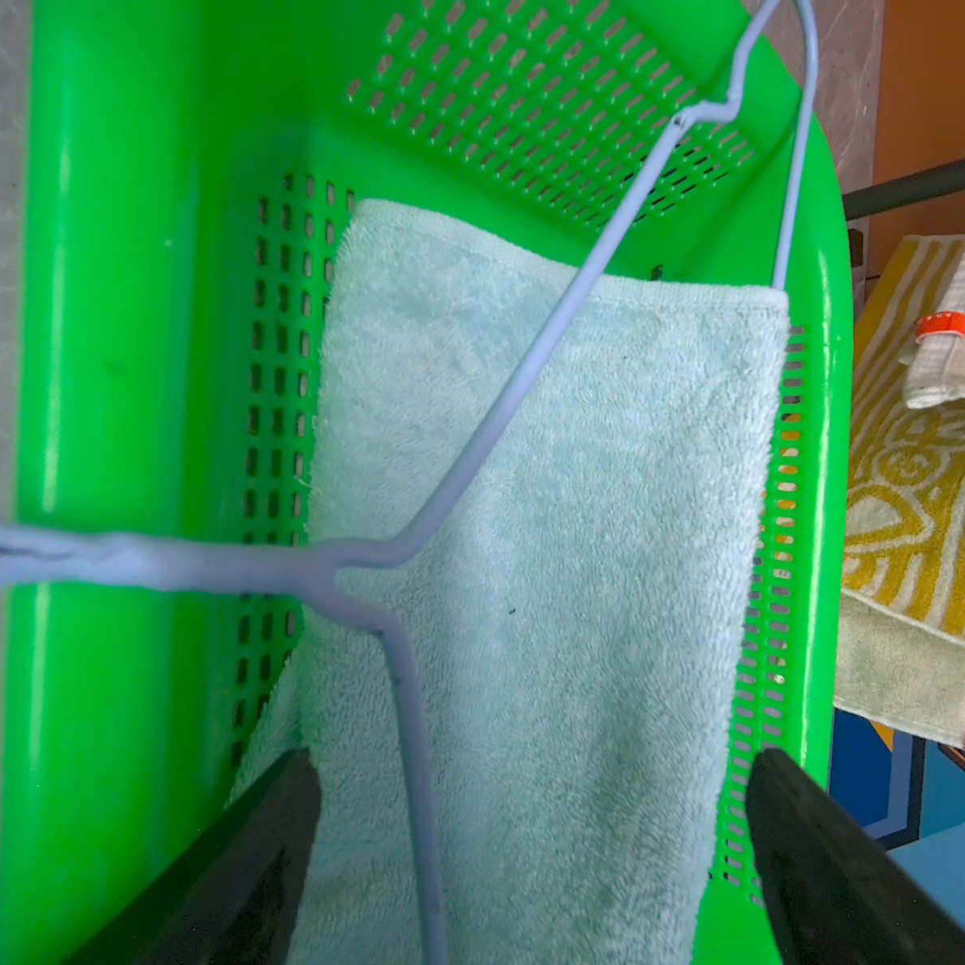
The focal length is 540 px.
delta to the green basket at column 542, row 105 (gripper frame): Right 0 cm; up 11 cm; forward 14 cm
measured fingertip distance to the plain pale blue-green terry towel at column 568, row 605: 8 cm
